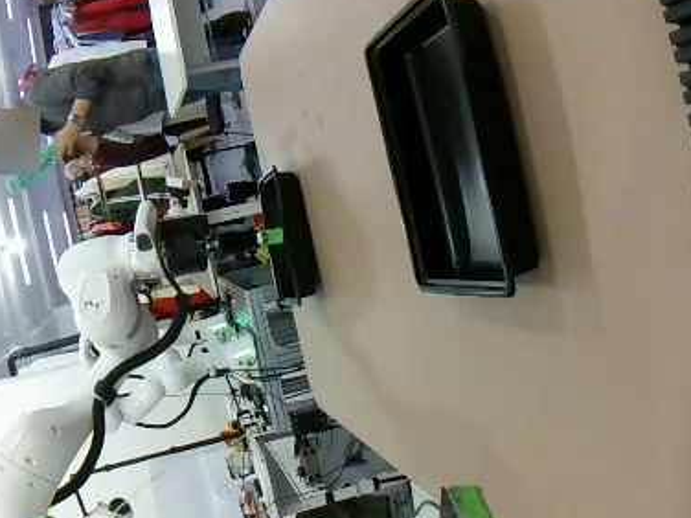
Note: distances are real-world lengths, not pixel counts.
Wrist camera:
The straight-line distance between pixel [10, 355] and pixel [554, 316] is 5.15 meters.
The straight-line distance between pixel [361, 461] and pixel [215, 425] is 0.77 meters.
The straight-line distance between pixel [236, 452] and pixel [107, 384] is 1.95 meters.
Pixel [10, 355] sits 4.69 meters from the camera.
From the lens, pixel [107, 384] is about 0.92 meters away.
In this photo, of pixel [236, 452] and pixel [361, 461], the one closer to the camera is pixel [236, 452].
